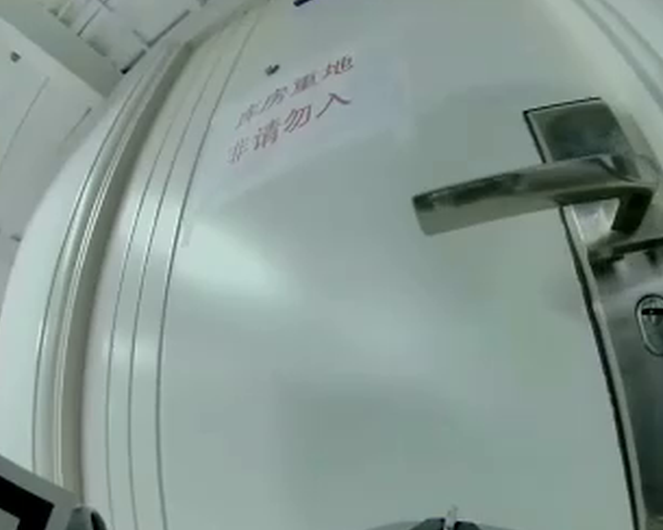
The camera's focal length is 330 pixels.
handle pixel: [520, 200]
